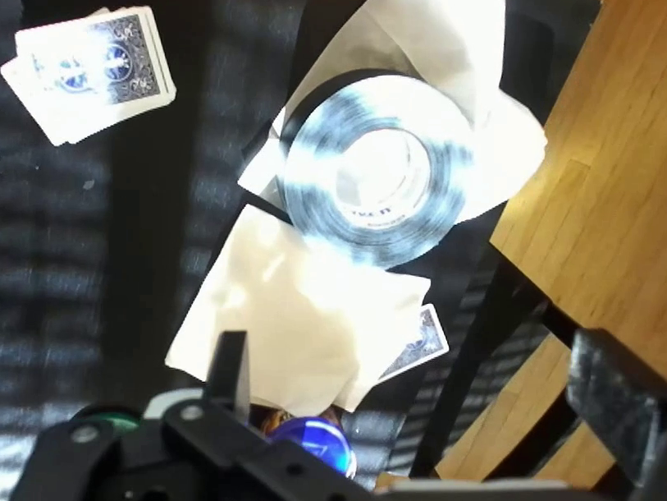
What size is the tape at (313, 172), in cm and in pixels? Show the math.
Actual size ≈ 14.3 cm
Edge pixels: (338, 250), (427, 85)
Size in the image = √((427 − 338)² + (250 − 85)²) = 187 px
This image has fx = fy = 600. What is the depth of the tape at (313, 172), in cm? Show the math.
Depth = focal length × actual size ÷ size in the image = 600 × 14.3 ÷ 187 = 45.9 cm
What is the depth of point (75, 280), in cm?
51.0
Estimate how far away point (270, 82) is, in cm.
47.0
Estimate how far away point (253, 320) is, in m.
0.553
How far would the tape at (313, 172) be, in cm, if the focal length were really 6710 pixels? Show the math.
Depth = focal length × actual size ÷ size in the image = 6710 × 14.3 ÷ 187 = 513.1 cm
